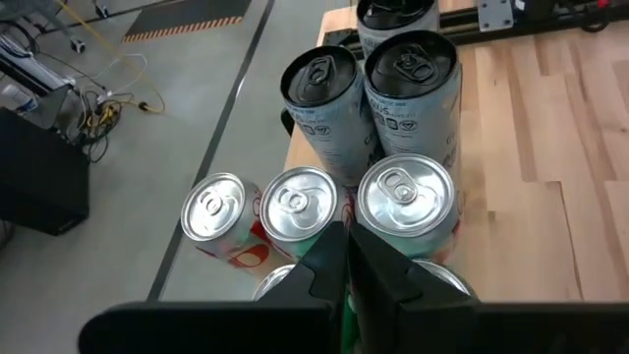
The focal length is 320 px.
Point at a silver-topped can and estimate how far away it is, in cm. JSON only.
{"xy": [407, 211], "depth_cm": 17.8}
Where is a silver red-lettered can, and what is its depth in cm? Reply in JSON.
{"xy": [221, 225], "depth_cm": 21.7}
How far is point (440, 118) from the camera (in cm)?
18.9
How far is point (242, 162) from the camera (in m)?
1.76
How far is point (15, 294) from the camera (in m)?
1.85
